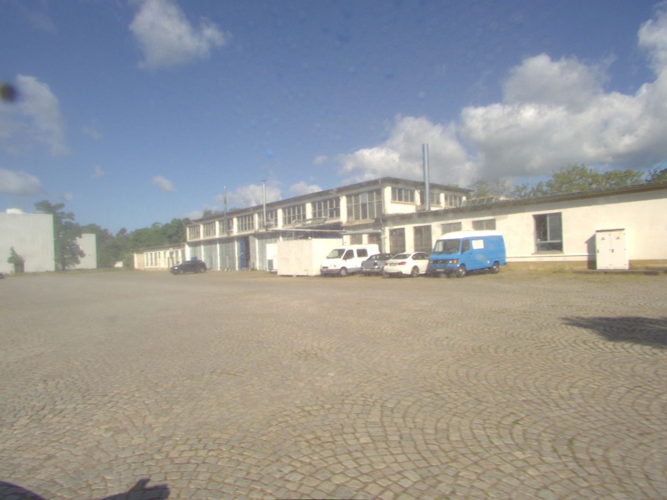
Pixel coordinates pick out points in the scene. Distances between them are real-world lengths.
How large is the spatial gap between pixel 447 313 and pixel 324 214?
30.6 meters

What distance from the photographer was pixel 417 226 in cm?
3141

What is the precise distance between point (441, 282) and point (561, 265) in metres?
9.26

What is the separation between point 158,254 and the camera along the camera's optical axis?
73.1 m

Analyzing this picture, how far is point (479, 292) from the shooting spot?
14.2 metres

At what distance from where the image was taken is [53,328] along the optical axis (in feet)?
30.0

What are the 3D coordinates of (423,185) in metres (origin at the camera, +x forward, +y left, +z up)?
(36.76, -7.92, 5.54)

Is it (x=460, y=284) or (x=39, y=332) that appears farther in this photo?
(x=460, y=284)

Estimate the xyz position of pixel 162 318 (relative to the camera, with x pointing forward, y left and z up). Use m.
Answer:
(10.09, 4.29, -1.66)

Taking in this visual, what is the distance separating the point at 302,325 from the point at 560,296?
872 centimetres

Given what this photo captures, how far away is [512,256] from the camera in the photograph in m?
26.0

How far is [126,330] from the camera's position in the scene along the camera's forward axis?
335 inches

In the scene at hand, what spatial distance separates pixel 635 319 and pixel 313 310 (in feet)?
23.5

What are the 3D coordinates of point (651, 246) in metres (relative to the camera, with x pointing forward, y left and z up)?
(21.05, -15.81, 0.18)

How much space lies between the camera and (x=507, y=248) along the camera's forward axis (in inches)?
1036

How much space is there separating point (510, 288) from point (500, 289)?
1.84ft

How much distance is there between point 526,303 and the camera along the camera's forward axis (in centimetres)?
1162

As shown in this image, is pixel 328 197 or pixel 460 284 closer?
pixel 460 284

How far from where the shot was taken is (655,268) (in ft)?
68.7

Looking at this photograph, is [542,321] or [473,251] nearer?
[542,321]

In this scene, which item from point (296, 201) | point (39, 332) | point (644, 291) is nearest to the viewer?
point (39, 332)

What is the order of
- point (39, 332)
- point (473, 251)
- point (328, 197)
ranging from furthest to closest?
1. point (328, 197)
2. point (473, 251)
3. point (39, 332)

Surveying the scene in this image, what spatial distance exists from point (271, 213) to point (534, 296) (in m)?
36.5
